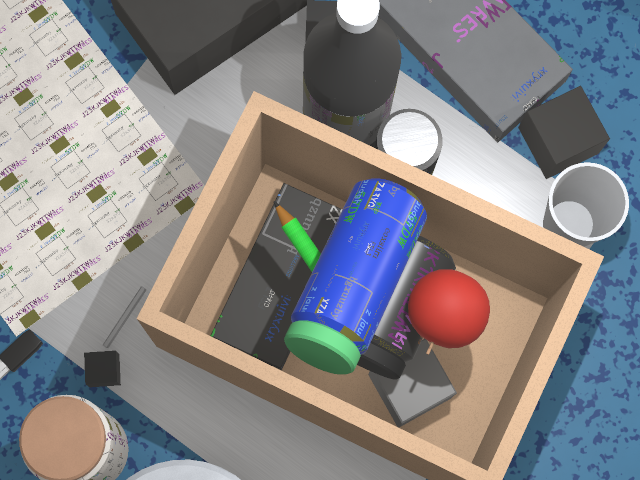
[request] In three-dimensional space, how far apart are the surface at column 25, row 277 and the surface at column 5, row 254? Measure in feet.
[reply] ~0.1 ft
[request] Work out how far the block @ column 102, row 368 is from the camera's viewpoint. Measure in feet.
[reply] ~4.3 ft
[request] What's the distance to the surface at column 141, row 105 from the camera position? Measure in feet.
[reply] ~4.5 ft
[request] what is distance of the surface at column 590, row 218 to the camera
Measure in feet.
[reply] ~4.4 ft
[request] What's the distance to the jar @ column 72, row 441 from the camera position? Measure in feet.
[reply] ~3.8 ft
